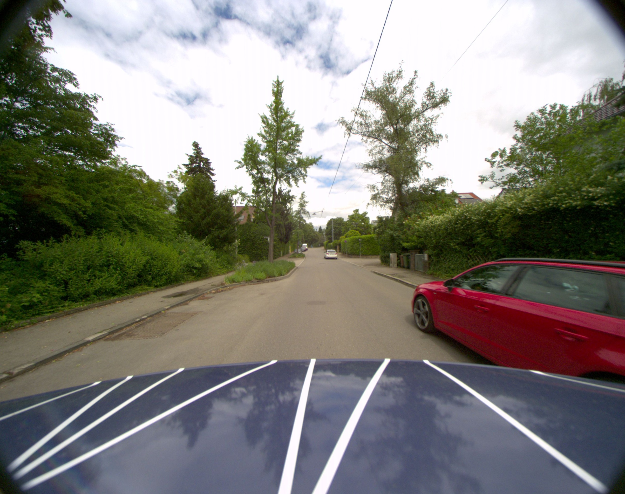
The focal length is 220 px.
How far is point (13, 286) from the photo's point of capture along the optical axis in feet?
16.1

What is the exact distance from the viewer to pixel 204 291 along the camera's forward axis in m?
8.79

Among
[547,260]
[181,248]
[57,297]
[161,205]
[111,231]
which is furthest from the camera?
[161,205]

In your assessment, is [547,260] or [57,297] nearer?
[57,297]

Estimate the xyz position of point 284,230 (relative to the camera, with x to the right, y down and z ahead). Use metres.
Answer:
(-5.10, -3.32, 38.19)

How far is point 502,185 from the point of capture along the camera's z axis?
9.37 metres

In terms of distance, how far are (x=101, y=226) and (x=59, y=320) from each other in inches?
184

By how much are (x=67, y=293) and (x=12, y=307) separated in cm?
89

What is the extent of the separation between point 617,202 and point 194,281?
13746 millimetres

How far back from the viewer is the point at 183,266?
10039 mm

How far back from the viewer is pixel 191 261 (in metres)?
10.9

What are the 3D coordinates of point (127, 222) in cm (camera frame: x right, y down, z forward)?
(-936, -138, 1102)

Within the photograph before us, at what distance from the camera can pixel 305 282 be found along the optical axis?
10973mm

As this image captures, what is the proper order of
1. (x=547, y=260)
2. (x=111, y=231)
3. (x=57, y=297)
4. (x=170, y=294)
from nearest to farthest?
(x=57, y=297) < (x=547, y=260) < (x=170, y=294) < (x=111, y=231)

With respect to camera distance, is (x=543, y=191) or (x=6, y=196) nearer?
(x=543, y=191)

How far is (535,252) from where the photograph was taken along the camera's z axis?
6608 mm

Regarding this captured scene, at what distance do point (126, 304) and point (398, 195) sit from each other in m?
18.0

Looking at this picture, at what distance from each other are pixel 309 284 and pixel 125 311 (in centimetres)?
648

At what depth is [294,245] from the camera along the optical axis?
7131 centimetres

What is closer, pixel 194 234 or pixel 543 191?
pixel 543 191

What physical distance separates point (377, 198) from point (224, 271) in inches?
537

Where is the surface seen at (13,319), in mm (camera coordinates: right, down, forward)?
(-6222, 1459, 4547)

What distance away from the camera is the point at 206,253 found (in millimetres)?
13221
